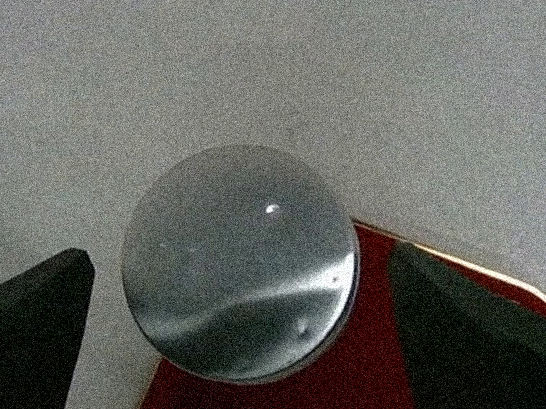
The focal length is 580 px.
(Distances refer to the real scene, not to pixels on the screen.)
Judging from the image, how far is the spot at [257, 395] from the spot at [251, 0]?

8.4 inches

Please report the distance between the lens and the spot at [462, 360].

3.8 inches

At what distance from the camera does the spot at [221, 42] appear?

12.6 inches

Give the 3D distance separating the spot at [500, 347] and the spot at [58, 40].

12.7 inches

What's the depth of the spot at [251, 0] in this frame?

12.8 inches

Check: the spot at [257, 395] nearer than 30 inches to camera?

yes

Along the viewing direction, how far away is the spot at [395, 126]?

11.7 inches

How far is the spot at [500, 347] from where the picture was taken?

3.2 inches

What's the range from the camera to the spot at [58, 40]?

13.2 inches

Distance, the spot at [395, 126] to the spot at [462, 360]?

8.4 inches

